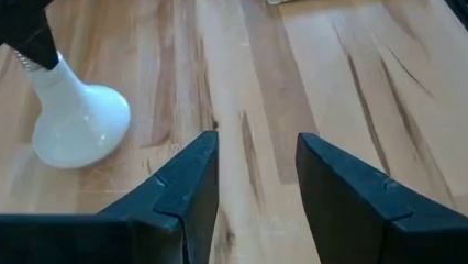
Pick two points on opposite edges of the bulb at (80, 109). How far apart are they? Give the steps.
True span ≈ 7.8 cm
Opposite edges: (40, 113), (128, 106)
Span in the image = sqrt((128 - 40)^2 + (113 - 106)^2) = 88 px
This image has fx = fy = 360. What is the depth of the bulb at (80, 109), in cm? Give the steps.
Distance from the camera = focal length * true span / span in the image = 360 * 7.8 / 88 = 31.9 cm
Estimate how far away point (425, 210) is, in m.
0.060
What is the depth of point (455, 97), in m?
0.326
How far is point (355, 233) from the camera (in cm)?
6.7
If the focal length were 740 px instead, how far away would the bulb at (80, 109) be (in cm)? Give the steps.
Distance from the camera = focal length * true span / span in the image = 740 * 7.8 / 88 = 65.6 cm
